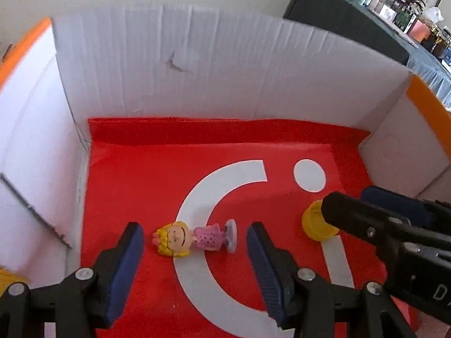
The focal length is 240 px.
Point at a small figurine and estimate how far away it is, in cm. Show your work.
Pixel: (173, 240)
Edge pixels: (152, 240), (236, 237)
Size in the image = √((236 - 152)² + (240 - 237)²) = 84 px
Actual size ≈ 4.9 cm
Depth = focal length × actual size / size in the image = 240 × 4.9 / 84 = 14.0 cm
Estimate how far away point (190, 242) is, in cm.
13.7
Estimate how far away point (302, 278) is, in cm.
7.1
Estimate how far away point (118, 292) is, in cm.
7.1
